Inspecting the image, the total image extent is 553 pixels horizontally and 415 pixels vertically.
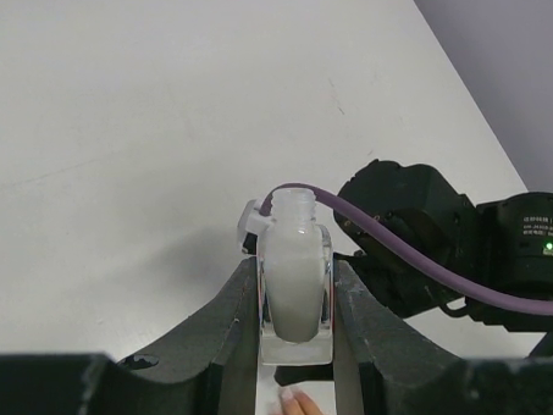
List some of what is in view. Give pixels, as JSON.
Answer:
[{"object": "clear bottle", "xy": [296, 292]}]

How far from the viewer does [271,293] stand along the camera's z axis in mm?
126

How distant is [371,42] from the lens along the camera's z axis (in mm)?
712

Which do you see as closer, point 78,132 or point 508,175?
point 78,132

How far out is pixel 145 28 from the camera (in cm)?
53.8

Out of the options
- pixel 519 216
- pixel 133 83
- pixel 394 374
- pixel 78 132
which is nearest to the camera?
pixel 394 374

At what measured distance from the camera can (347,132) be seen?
0.624 m

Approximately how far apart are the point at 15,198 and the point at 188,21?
28.6 cm

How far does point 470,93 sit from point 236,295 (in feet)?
2.751

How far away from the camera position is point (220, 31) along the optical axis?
1.922ft

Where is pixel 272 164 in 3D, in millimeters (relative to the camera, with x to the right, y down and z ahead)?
(-4, -49, 551)

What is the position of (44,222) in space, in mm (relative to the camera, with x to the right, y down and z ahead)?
(-199, 13, 421)

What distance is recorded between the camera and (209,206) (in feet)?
1.631

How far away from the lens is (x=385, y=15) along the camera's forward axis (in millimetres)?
752

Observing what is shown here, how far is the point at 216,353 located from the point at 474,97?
2.840 ft

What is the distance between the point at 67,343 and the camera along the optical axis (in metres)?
0.396

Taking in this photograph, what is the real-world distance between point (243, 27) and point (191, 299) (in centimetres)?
34.9

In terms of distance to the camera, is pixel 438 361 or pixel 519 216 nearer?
pixel 438 361
